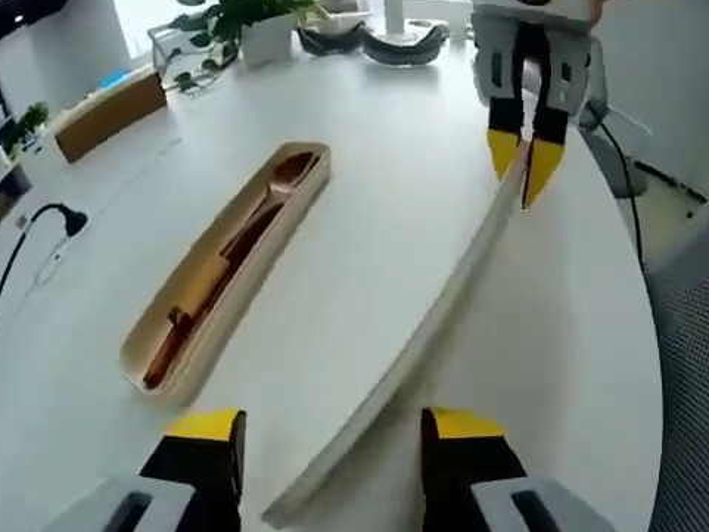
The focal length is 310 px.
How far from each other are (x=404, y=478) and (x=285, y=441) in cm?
6.1

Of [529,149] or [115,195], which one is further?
[115,195]

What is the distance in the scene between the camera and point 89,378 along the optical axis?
0.513 feet

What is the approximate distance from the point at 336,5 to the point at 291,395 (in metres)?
1.964

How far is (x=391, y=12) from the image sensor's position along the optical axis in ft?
2.545

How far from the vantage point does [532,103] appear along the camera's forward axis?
38.1 cm

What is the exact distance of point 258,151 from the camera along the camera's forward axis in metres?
0.323

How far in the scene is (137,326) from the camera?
15.4cm

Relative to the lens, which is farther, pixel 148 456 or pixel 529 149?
pixel 529 149

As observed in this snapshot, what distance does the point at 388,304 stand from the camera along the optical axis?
7.17 inches

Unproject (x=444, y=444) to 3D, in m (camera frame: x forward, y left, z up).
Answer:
(0.080, -0.027, -0.053)

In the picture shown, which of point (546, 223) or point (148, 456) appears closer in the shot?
point (148, 456)

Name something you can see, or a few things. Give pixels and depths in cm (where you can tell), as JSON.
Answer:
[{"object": "lid", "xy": [407, 357]}, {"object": "copper-toned spoon", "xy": [270, 192], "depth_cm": 23.8}, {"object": "white table", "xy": [326, 133], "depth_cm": 33.2}, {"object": "cutlery case", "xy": [226, 270], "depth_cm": 19.0}]

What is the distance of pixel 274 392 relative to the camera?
152 mm

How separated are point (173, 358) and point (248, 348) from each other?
48 mm

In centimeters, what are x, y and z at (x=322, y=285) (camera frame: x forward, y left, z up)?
(19.5, 2.0, -1.2)

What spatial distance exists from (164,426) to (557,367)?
229mm

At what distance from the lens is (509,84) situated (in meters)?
0.151
